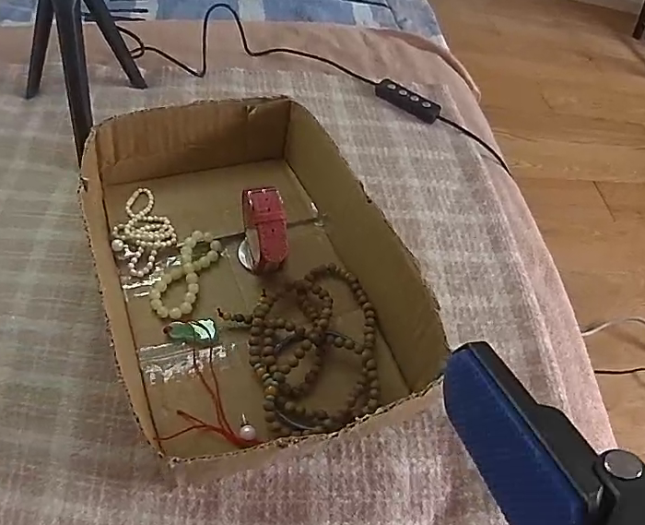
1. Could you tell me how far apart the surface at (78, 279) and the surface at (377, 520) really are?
25.0 centimetres
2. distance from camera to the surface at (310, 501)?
30.2 centimetres
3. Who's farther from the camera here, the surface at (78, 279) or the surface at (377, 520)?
The surface at (78, 279)
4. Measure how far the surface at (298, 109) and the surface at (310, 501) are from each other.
28.4 centimetres
